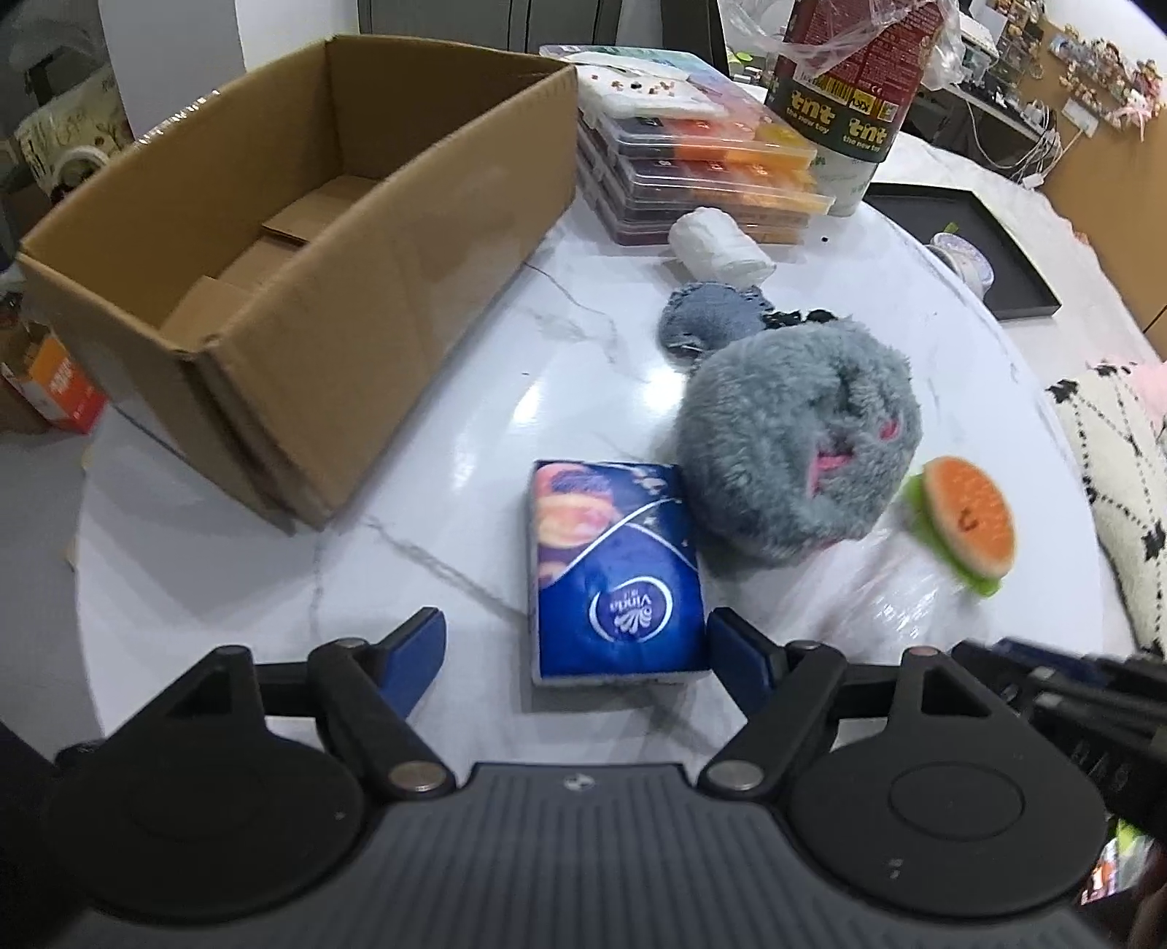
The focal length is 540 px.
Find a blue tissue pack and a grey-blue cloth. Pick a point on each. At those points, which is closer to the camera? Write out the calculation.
Blue tissue pack: at (616, 577), depth ≈ 14.6 cm
Grey-blue cloth: at (711, 317), depth ≈ 22.7 cm
Compare the depths: 14.6 < 22.7
Closer: blue tissue pack
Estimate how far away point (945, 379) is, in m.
0.260
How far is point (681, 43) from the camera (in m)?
1.134
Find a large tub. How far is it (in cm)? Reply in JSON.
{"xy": [846, 95], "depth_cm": 24.4}
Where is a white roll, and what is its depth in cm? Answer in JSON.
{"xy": [718, 244], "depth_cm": 23.8}
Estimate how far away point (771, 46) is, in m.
0.228
